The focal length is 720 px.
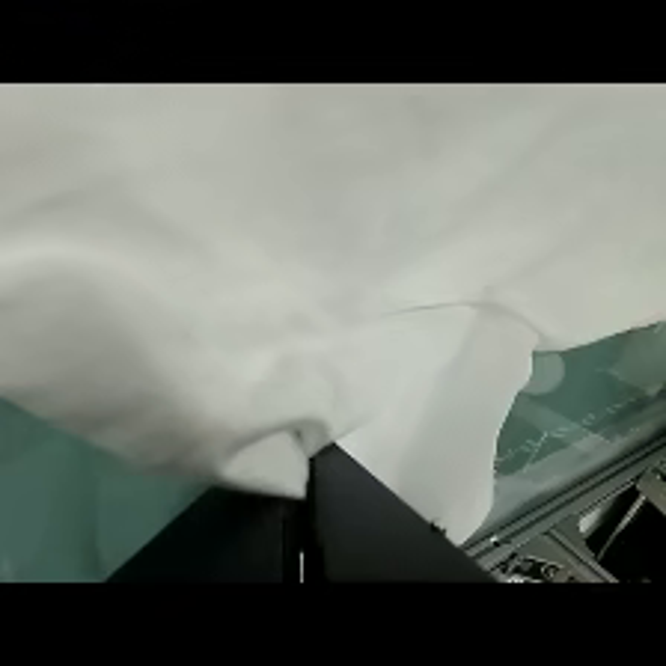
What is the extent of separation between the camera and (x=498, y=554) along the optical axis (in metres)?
0.423

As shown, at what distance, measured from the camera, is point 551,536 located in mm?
448

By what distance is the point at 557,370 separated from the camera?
0.344m

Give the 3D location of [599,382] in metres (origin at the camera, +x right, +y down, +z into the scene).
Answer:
(0.160, 0.021, 0.397)

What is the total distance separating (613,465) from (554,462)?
142mm

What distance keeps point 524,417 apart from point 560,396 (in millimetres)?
31

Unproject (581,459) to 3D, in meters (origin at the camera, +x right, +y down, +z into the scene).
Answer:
(0.176, 0.075, 0.465)

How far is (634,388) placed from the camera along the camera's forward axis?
451mm

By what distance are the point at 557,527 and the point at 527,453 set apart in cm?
10.3

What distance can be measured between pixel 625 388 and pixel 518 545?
0.383 ft

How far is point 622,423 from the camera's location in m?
0.483

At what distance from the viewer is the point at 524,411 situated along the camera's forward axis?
0.345 metres

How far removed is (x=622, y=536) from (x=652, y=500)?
96 mm

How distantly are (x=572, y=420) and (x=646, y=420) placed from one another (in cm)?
15.4

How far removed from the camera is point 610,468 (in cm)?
53.5

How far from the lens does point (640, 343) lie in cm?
40.7

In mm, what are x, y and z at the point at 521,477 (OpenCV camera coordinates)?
(119, 75, 402)

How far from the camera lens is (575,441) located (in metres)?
0.431
